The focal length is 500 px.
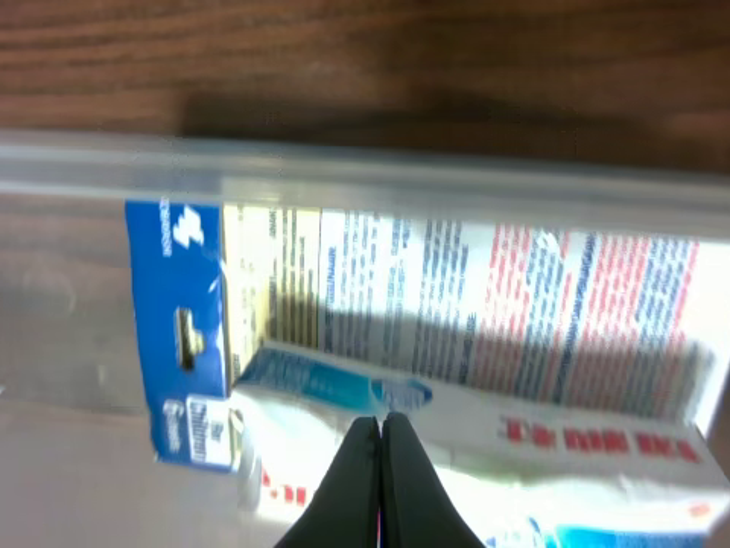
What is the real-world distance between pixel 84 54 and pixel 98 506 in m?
0.19

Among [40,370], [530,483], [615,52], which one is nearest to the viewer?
[530,483]

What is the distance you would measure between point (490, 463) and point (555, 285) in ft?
0.16

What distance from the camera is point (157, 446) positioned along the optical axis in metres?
0.16

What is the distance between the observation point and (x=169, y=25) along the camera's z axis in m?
0.15

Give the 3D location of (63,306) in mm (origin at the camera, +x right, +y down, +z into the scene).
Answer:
(-115, 12, 191)

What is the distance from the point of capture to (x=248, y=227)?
13.4 cm

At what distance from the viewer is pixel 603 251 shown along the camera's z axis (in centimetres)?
12.2

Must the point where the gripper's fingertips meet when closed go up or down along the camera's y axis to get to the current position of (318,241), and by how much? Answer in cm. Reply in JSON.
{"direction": "up", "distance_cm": 4.3}

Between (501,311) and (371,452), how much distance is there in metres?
0.07

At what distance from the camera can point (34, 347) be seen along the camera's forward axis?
0.657 ft

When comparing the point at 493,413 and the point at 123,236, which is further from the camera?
the point at 123,236

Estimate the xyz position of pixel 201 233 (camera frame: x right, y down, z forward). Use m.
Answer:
(-0.044, -0.011, 0.134)

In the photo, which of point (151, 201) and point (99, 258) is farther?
point (99, 258)

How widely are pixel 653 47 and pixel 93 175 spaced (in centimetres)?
18.0

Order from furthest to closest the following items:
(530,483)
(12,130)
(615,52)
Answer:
(12,130)
(615,52)
(530,483)

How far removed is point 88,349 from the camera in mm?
196

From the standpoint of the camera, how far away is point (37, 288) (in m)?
0.19

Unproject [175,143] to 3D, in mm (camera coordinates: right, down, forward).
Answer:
(-62, -43, 163)

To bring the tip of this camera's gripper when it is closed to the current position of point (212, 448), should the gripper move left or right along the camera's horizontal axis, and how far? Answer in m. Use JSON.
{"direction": "left", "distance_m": 0.051}

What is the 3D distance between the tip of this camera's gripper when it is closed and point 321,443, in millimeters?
31

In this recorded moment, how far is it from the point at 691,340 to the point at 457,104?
0.09 meters

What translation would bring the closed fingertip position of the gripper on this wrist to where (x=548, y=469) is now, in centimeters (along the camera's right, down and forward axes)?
(4.2, 1.3, 2.3)

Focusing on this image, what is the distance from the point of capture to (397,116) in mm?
151

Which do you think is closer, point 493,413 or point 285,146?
point 493,413

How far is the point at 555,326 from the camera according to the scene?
0.13 meters
